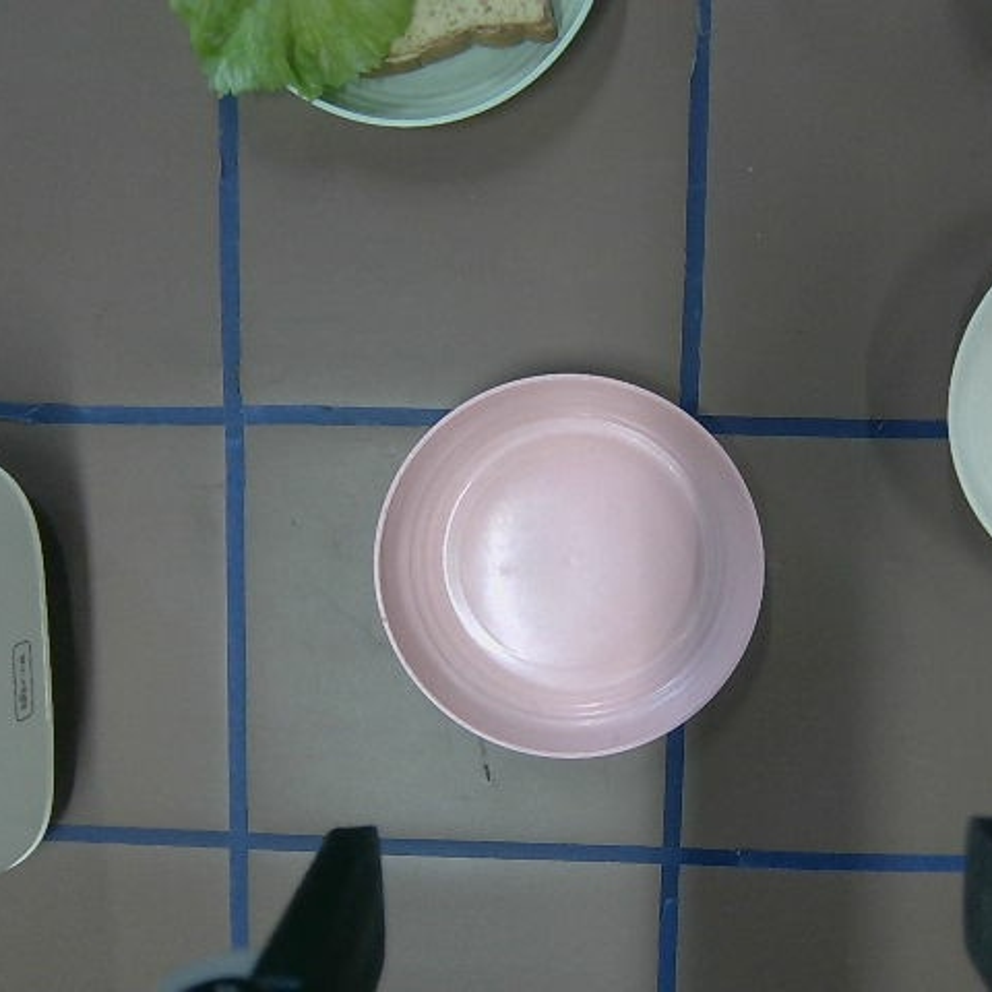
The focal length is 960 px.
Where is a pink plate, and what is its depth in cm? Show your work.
Pixel: (569, 563)
Endpoints: (375, 567), (763, 567)
Apparent size = 763 - 375 = 388 px
Physical size ≈ 20.1 cm
Depth = focal length · physical size / apparent size = 960 · 20.1 / 388 = 49.7 cm
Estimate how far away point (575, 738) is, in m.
0.510
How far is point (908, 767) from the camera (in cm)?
52.6
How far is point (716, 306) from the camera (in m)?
0.502
